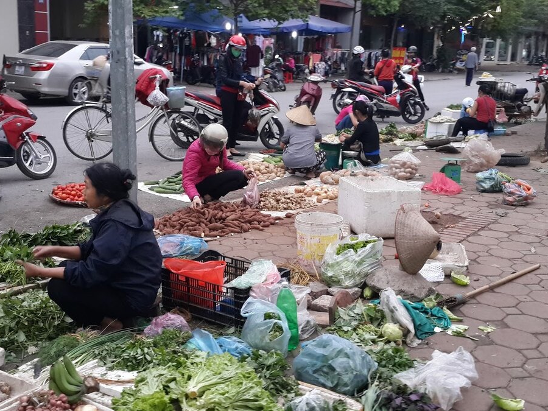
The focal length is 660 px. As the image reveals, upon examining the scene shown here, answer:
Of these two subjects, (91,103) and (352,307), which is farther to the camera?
(91,103)

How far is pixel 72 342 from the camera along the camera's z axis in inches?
152

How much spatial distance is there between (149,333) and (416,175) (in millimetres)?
6187

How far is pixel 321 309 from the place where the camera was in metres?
4.57

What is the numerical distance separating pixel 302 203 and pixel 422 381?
436 cm

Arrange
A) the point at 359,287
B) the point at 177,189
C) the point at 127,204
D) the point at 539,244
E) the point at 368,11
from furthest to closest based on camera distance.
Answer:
the point at 368,11, the point at 177,189, the point at 539,244, the point at 359,287, the point at 127,204

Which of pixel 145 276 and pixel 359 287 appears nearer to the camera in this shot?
pixel 145 276

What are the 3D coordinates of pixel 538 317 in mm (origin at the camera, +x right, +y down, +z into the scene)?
(1888, 799, 4677)

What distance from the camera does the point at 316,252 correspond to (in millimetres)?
5410

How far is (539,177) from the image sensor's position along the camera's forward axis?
31.7 ft

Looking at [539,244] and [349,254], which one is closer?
[349,254]

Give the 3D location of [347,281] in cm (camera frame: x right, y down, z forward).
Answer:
(55, 57, 495)

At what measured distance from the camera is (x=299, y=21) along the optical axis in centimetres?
2775

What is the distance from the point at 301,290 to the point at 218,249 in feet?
5.17

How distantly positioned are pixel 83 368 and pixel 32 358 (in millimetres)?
529

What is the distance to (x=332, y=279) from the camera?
16.4ft

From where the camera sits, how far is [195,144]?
6690mm

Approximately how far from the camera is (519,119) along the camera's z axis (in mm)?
15921

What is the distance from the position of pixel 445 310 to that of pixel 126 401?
8.06 ft

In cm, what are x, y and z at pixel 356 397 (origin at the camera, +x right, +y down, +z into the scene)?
(44, 102, 350)

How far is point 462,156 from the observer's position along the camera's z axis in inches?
411

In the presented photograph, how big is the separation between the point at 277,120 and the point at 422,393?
26.5 ft

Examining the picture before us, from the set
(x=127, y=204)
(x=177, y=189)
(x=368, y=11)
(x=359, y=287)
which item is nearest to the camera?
(x=127, y=204)
